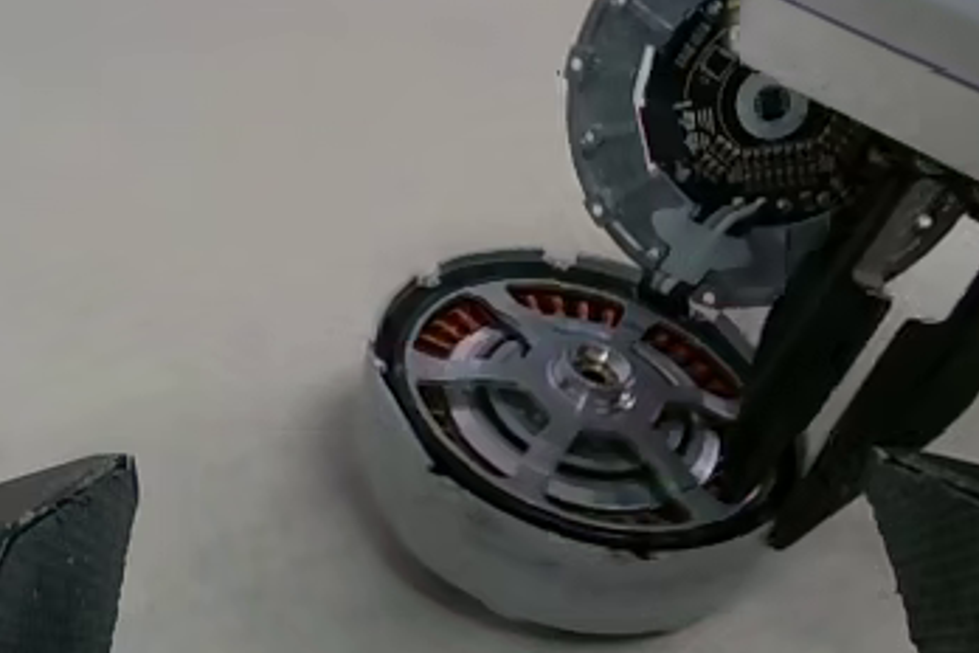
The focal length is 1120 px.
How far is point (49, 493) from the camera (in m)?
0.085
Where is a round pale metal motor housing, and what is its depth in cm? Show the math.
Position in the image: (544, 412)
Opposite edges: (370, 359), (764, 526)
Size in the image = √((764 − 370)² + (526 − 359)²) = 428 px
Actual size ≈ 7.7 cm
Distance from the camera = focal length × actual size ÷ size in the image = 1120 × 7.7 ÷ 428 = 20.1 cm
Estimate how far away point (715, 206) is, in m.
0.193
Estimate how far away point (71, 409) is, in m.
0.241
